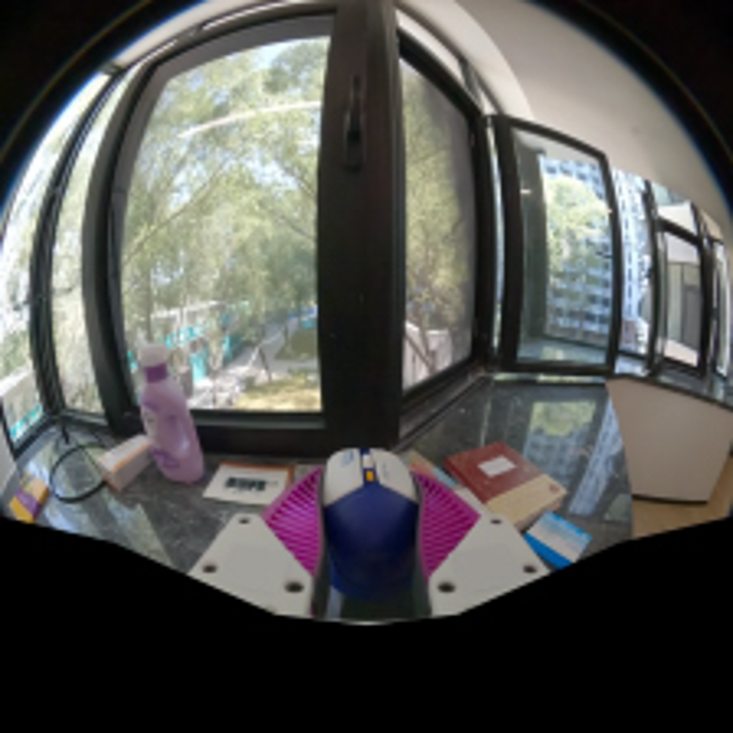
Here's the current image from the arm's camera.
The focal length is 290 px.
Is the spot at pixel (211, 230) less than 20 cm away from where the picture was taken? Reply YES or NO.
NO
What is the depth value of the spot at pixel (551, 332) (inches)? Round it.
40 in
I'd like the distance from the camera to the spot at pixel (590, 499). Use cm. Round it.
37 cm
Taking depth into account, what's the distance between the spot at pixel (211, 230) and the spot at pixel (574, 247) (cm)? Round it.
128 cm
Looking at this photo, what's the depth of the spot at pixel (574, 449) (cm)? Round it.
53 cm
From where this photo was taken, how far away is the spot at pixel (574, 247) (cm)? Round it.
89 cm
